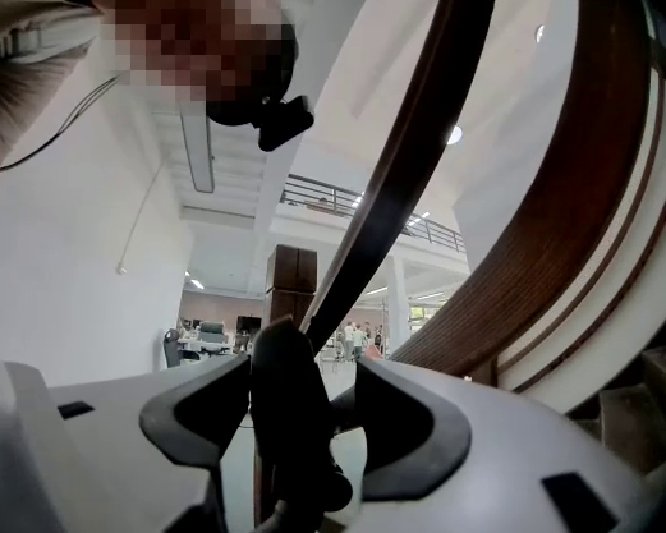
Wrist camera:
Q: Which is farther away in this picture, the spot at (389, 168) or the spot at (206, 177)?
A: the spot at (206, 177)
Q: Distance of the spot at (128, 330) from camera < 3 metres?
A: yep
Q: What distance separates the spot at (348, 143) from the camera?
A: approx. 3.61 metres
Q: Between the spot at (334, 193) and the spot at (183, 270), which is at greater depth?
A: the spot at (334, 193)
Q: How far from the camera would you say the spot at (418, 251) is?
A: approx. 4.07 metres
